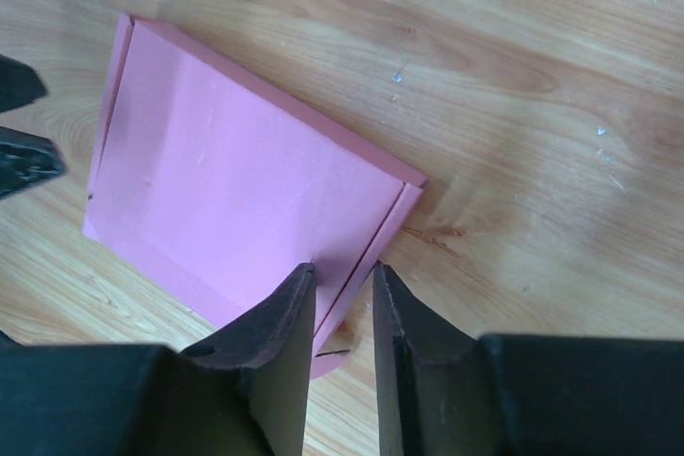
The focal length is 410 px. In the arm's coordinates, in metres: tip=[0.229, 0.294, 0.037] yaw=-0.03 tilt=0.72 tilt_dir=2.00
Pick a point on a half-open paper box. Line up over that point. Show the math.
Half-open paper box: pixel (241, 190)
Where the gripper would land: (326, 275)
Error right in the picture ≈ -0.033 m
Error up in the picture ≈ 0.030 m
Picture right, in the arm's axes = (cos(yaw), sin(yaw)) = (cos(-0.03), sin(-0.03)) = (1.000, -0.030)
Picture up, in the arm's axes = (-sin(yaw), cos(yaw)) = (0.030, 1.000)
Move = error right · picture right + error up · picture up = -0.033 · (1.000, -0.030) + 0.030 · (0.030, 1.000) = (-0.032, 0.031) m
New position = tip + move = (0.229, 0.294) + (-0.032, 0.031) = (0.197, 0.325) m
Distance to move = √((-0.032)² + 0.031²) = 0.045 m
Already lined up (within 0.02 m)? 0.045 ≥ 0.02, so no
